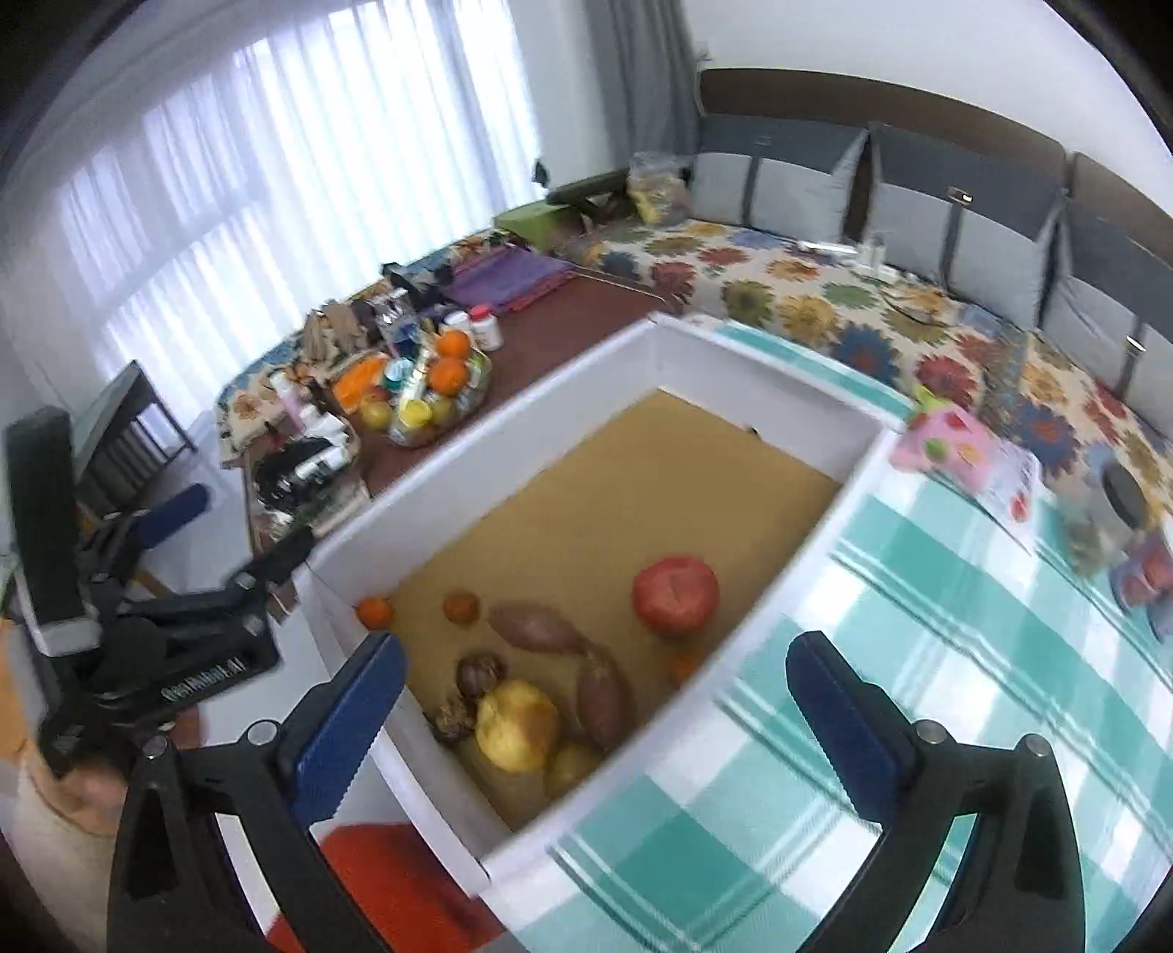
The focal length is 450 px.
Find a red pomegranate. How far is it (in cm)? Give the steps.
Location: (675, 594)
Edges: (637, 616), (716, 576)
Span in pixels = √((716 − 637)² + (616 − 576)²) = 89 px
True span ≈ 6.7 cm
Distance from the camera = focal length × true span / span in pixels = 450 × 6.7 / 89 = 33.9 cm
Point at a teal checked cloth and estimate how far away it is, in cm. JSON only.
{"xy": [917, 660], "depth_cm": 29.6}
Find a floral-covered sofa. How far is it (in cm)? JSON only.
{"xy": [844, 294], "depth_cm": 82.8}
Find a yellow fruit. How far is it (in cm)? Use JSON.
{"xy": [517, 726], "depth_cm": 27.4}
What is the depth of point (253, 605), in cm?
13.2
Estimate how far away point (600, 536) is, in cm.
42.9
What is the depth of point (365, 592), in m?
0.40
